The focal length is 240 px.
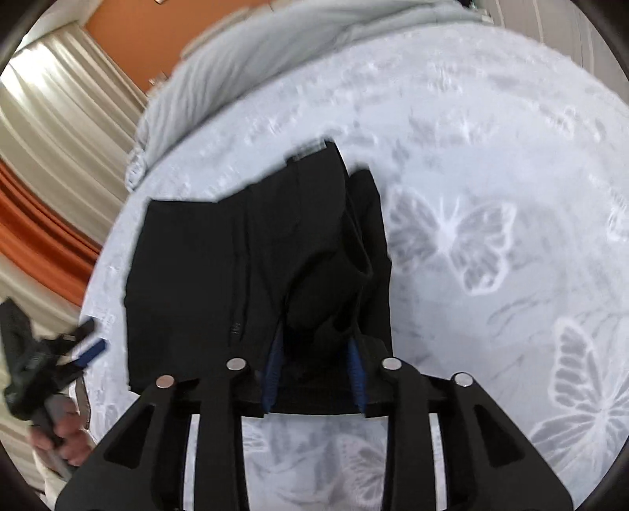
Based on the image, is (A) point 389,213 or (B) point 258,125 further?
(B) point 258,125

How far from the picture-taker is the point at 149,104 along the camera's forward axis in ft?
2.350

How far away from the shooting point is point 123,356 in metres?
0.277

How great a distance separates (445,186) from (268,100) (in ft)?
1.799

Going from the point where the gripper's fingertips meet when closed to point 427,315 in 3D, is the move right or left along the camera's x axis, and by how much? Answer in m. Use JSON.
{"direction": "right", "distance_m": 0.072}

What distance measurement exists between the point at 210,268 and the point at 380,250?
16.1 centimetres

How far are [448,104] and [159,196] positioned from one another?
67.2 cm

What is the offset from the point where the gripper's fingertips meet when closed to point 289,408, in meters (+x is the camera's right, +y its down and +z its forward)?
(-0.017, 0.063, 0.005)

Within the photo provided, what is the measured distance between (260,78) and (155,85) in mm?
1781

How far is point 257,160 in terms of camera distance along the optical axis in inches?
13.70

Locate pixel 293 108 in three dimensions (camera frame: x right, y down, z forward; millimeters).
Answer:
(-38, -289, 414)

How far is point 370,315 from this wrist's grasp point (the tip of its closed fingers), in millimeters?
36

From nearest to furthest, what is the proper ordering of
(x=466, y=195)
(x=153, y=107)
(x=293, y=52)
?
(x=466, y=195) → (x=293, y=52) → (x=153, y=107)

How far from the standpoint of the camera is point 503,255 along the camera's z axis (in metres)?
0.130

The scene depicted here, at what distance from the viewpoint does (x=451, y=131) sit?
205 mm

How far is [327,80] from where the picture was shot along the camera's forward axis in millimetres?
441

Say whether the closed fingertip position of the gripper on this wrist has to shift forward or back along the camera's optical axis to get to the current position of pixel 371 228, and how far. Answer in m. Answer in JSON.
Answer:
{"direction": "forward", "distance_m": 0.048}

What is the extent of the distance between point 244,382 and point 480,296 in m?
0.143

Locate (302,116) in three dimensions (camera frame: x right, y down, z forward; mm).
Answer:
(-19, -240, 371)

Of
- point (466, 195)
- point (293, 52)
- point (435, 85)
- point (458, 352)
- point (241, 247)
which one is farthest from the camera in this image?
point (293, 52)

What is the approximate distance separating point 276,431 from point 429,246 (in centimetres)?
17.5

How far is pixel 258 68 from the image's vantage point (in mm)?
633

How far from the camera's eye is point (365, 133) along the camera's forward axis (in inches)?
10.39

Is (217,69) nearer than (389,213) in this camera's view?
No

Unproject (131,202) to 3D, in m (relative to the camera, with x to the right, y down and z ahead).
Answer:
(-0.732, -0.213, 0.757)

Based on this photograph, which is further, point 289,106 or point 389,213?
point 289,106

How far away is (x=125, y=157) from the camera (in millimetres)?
1399
